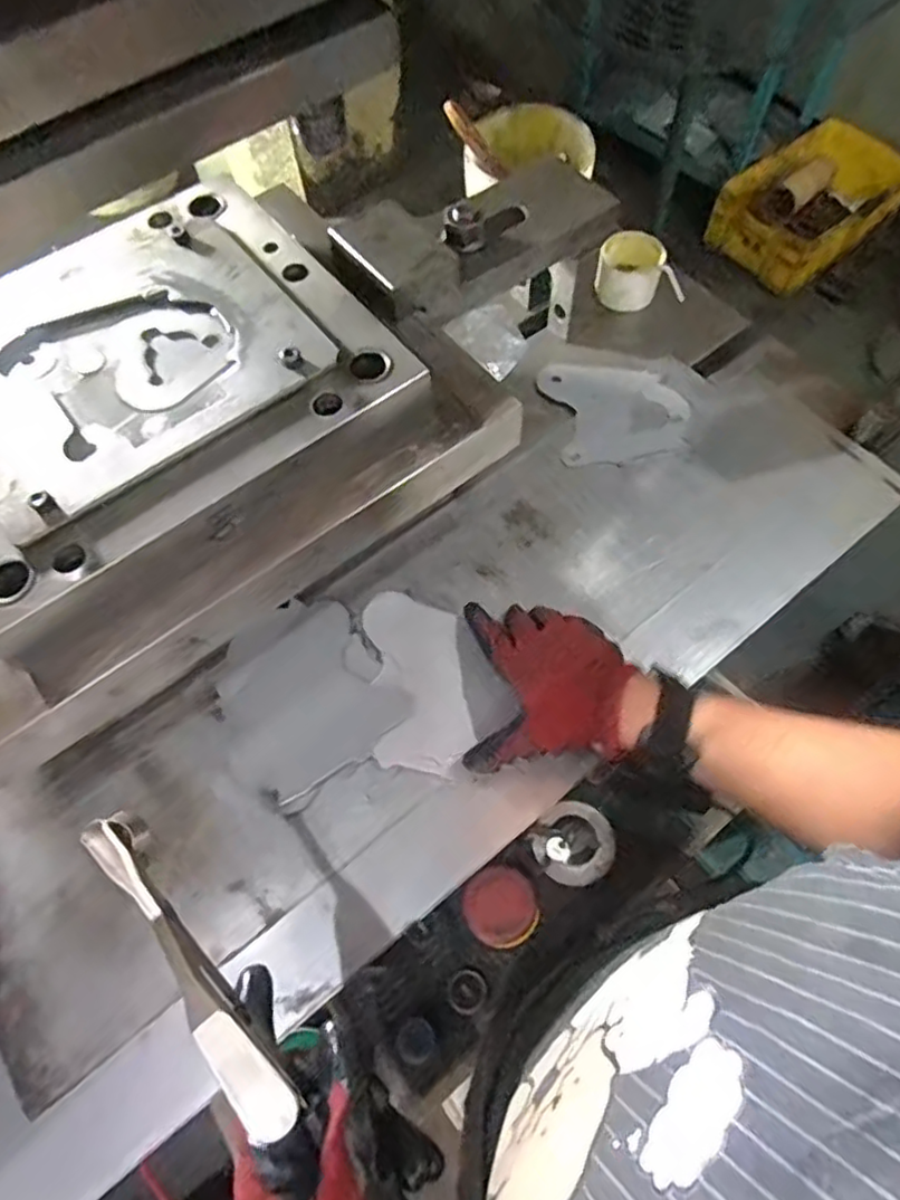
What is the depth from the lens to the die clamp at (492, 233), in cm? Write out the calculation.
Opposite edges: (369, 286), (597, 183)
Actual size across the view ~ 21.4 cm
Size in the image = sqrt((597 - 369)**2 + (286 - 183)**2) = 250 px
Focal length ~ 690 px
Distance = focal length * actual size / size in the image = 690 * 21.4 / 250 = 59.1 cm
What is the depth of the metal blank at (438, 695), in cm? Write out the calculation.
Opposite edges: (438, 608), (438, 776)
Actual size across the view ~ 13.6 cm
Size in the image = 776 - 608 = 168 px
Distance = focal length * actual size / size in the image = 690 * 13.6 / 168 = 55.9 cm
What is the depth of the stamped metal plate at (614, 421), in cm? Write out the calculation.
Opposite edges: (543, 397), (685, 398)
Actual size across the view ~ 14.1 cm
Size in the image = sqrt((685 - 543)**2 + (398 - 397)**2) = 142 px
Distance = focal length * actual size / size in the image = 690 * 14.1 / 142 = 68.5 cm
